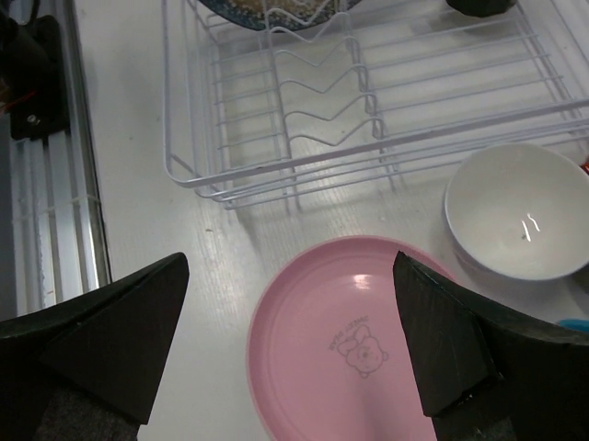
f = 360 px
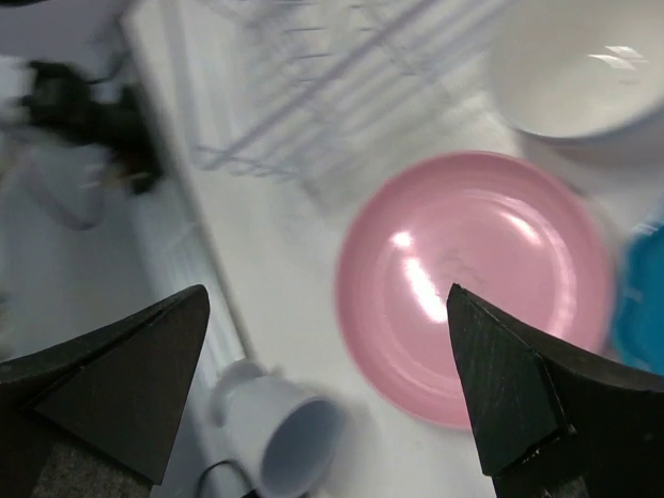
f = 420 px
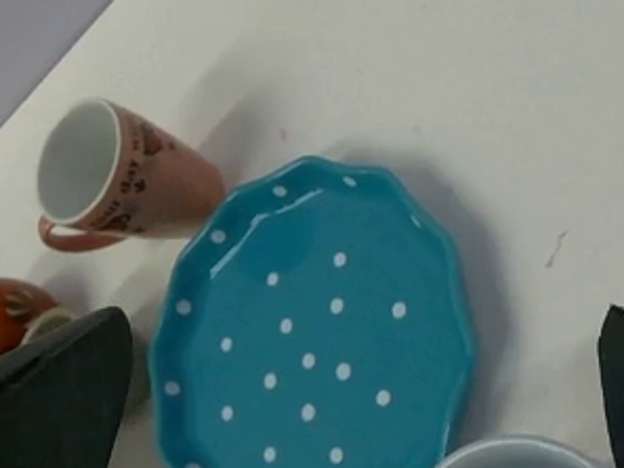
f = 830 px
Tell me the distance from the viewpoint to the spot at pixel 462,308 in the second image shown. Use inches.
approximately 5.1 in
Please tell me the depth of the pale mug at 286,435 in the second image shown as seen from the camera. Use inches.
approximately 14.3 in
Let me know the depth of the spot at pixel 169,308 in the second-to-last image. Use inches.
approximately 4.7 in
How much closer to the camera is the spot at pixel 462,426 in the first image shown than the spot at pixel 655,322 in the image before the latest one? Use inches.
6.2 in
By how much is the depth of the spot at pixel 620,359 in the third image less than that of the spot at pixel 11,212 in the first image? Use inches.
10.9 in
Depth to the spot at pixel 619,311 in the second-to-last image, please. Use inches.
approximately 9.8 in
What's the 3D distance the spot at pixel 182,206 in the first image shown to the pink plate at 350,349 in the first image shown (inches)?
approximately 8.9 in
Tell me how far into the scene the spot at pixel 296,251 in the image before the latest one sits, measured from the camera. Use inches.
approximately 16.7 in
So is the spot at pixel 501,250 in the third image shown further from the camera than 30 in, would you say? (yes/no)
no
